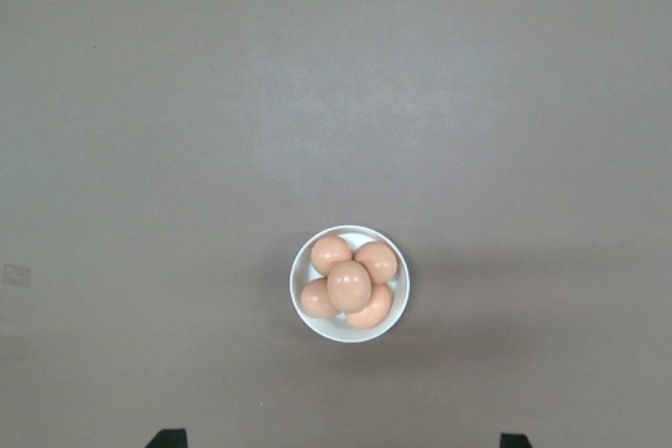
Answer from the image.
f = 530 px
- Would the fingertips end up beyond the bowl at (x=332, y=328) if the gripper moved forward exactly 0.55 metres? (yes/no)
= Yes.
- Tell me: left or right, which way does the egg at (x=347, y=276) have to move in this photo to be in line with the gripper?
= right
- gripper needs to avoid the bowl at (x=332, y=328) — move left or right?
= right
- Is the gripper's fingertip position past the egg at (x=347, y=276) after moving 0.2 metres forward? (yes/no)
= No.
